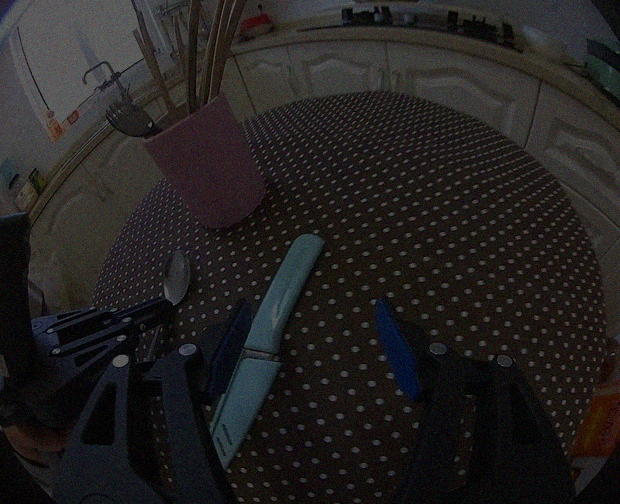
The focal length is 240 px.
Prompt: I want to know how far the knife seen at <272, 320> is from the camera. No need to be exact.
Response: 150 mm.

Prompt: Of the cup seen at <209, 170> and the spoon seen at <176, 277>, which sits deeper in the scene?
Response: The spoon.

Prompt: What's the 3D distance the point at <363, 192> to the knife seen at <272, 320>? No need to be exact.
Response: 131 mm.

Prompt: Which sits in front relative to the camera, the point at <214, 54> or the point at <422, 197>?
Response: The point at <214, 54>.

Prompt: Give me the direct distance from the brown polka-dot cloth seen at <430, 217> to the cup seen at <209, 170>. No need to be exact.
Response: 178 mm.

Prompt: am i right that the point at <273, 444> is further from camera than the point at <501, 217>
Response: No.

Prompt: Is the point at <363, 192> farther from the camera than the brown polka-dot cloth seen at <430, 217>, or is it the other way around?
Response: The point at <363, 192>.

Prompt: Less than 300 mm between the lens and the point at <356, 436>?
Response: Yes.

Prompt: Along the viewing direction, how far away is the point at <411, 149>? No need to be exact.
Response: 224 mm.

